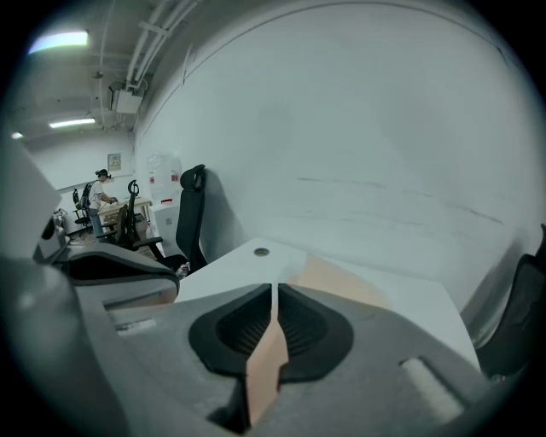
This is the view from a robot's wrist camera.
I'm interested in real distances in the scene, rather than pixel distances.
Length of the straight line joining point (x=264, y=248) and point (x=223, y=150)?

59.4 cm.

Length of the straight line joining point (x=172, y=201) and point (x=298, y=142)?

116.3 cm.

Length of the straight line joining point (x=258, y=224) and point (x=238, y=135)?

48.0 cm.

